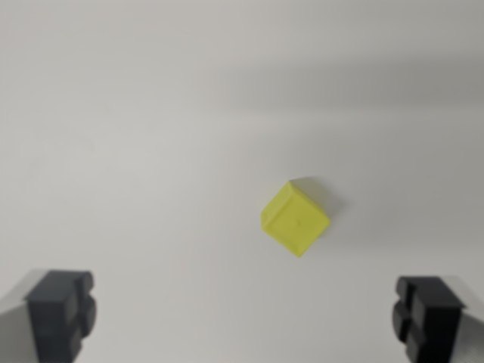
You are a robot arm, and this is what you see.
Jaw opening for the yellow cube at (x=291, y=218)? roughly 6.6cm
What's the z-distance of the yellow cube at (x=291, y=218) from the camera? roughly 41.1cm
